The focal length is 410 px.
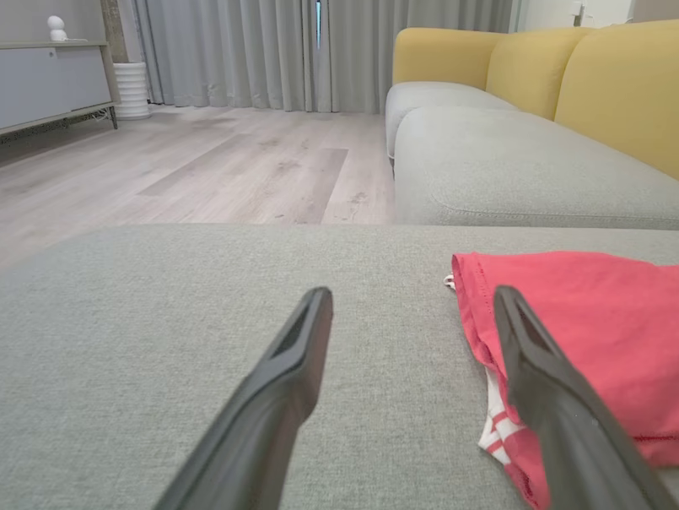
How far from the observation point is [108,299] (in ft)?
1.095

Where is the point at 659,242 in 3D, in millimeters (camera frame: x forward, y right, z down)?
(394, 345, -14)

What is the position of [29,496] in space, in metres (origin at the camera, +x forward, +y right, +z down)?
(0.193, -0.135, 0.106)

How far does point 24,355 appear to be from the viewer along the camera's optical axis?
28.1 centimetres

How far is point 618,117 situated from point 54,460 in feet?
4.333

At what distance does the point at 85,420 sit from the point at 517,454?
0.705ft

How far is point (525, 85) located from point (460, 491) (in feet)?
6.498

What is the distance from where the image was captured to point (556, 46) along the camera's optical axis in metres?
1.493

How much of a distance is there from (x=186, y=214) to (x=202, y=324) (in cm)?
129.0

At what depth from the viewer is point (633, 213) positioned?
0.585 meters

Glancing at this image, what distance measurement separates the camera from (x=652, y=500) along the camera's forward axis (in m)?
0.047

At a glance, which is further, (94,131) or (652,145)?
(94,131)

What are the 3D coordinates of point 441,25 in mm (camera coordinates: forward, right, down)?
(3221, 810, -1835)

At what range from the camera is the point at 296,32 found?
11.120 feet

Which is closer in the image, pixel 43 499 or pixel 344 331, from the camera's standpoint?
pixel 43 499

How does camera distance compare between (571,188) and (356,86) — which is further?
(356,86)

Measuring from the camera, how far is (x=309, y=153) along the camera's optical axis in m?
2.296

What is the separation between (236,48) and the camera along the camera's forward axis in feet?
11.506

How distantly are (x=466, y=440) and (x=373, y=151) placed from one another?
227.6 centimetres

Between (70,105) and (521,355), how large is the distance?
2817mm

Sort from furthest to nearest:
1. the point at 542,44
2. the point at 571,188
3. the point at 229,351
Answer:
the point at 542,44 > the point at 571,188 > the point at 229,351

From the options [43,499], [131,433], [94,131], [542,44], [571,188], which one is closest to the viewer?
[43,499]

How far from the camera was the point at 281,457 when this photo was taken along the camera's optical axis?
71mm
